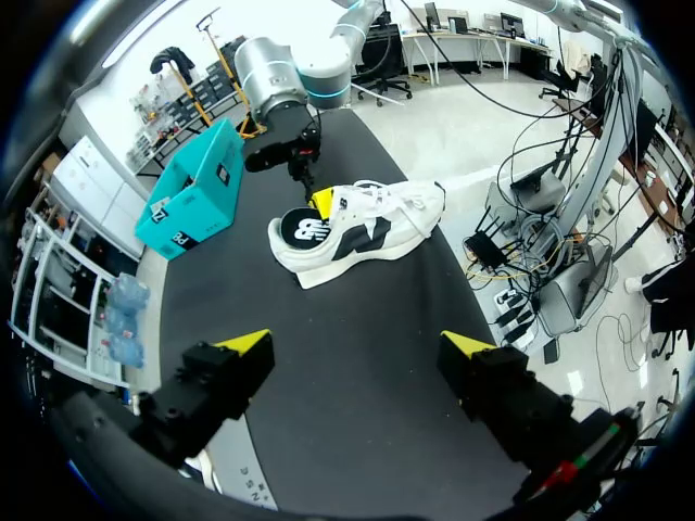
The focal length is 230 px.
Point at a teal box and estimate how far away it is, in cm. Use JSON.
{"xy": [201, 179], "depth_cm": 41.1}
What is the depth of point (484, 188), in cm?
128.3
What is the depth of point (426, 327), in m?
0.299
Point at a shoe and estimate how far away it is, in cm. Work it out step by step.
Position in the image: (377, 221)
Opposite edges: (346, 185), (370, 258)
Apparent size = √((370 − 346)² + (258 − 185)²) = 77 px
True size ≈ 11.9 cm
Distance = focal length × true size / apparent size = 230 × 11.9 / 77 = 35.5 cm
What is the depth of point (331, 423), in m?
0.260
